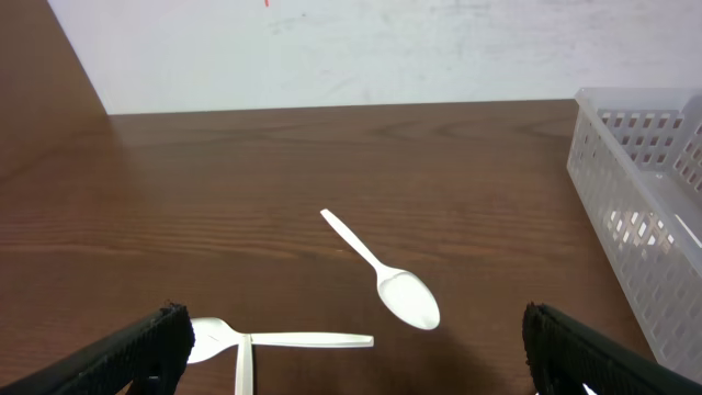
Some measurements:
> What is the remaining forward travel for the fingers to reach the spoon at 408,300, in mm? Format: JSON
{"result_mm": 145}
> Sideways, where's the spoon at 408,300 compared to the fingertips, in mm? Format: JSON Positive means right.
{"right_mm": 44}
